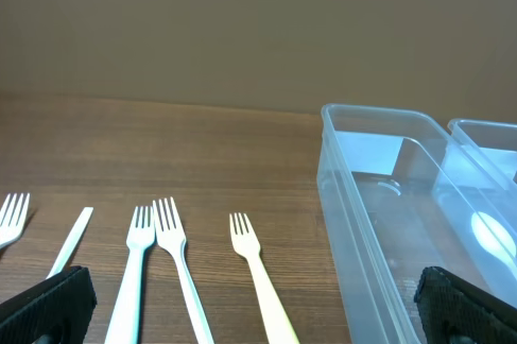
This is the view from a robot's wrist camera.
- With the gripper at the image centre, which of its sides is more likely to bump the white plastic fork at (4, 234), left or right?
- left
- If the image is split into two equal columns numbered 0 and 1 from the right, which holds the container at (419, 209), column 0 or column 1?
- column 0
- Would turning the camera right reduce the error in centring the white plastic fork at (4, 234)?
- no
